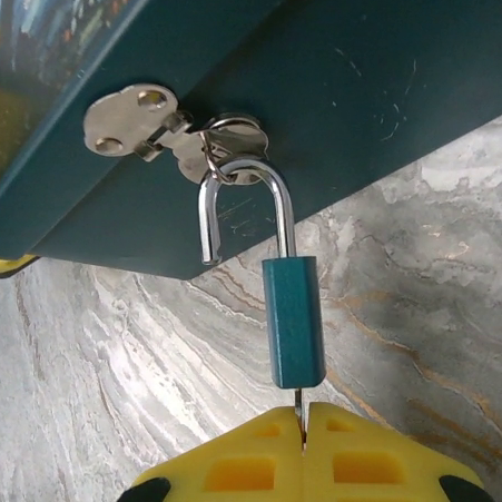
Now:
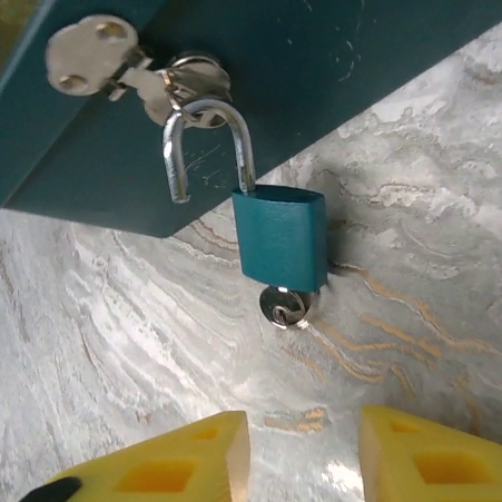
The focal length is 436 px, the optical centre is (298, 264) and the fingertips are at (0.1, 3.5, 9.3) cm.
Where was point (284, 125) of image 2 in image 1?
[319, 179]
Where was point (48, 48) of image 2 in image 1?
[87, 114]
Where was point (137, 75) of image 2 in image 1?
[174, 137]
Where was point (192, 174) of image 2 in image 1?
[221, 225]
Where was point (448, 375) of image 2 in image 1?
out of view
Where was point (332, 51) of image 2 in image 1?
[377, 113]
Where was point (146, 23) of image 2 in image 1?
[188, 90]
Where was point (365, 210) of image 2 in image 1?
[415, 285]
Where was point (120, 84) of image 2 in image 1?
[156, 145]
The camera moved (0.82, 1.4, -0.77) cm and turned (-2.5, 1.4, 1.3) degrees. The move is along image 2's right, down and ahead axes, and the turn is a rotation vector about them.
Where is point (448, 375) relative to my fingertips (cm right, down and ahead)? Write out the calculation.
In image 1: out of view, so can't triangulate
Estimated depth ≈ 9.4 cm
Right of the camera = (x - centre x) * depth / focal length = (448 - 298) * 9.4 / 436 = 3.2 cm
Down from the camera = (y - centre y) * depth / focal length = (375 - 264) * 9.4 / 436 = 2.4 cm
Offset = (right, down, depth) - fingertips = (3.2, 2.4, 9.4) - (0.1, 3.5, 9.3) = (3.1, -1.1, 0.1) cm
Between the fingers? maybe
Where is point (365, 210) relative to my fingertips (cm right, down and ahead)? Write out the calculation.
In image 1: (415, 285)
Lens distortion: small
Without the rotation = (415, 285) rotated by (2.5, -1.4, -1.3) degrees = (404, 263)
Parallax in y = 263 - 210 = 53 px
Pixels from centre = 263 - 264 = -1 px
Depth = (focal length * move down - pixels from centre * move ahead) / parallax = (436 * 1.4 - (-1) * (-0.77)) / 53 = (610.4 - 0.77) / 53 = 609.63 / 53 = 11.5 cm
Right of the camera = (x - centre x) * depth / focal length = (365 - 298) * 11.5 / 436 = 1.8 cm
Down from the camera = (y - centre y) * depth / focal length = (210 - 264) * 11.5 / 436 = -1.4 cm
Offset = (right, down, depth) - fingertips = (1.8, -1.4, 11.5) - (0.1, 3.5, 9.3) = (1.7, -4.9, 2.2) cm
Between the fingers? no
